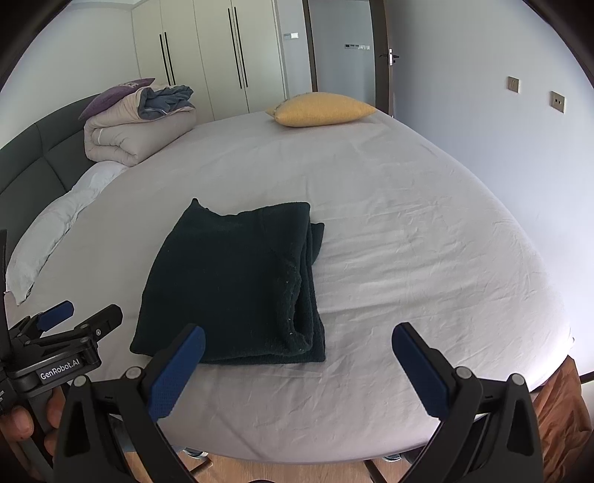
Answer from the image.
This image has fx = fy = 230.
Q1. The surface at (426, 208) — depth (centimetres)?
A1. 37.7 centimetres

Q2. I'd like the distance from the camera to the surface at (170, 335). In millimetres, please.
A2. 240 millimetres

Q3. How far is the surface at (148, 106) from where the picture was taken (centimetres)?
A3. 91.0 centimetres

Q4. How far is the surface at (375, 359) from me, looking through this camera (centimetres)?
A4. 21.8 centimetres

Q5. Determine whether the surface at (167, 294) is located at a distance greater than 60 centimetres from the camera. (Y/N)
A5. N

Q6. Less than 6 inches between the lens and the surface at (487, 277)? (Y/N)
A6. N

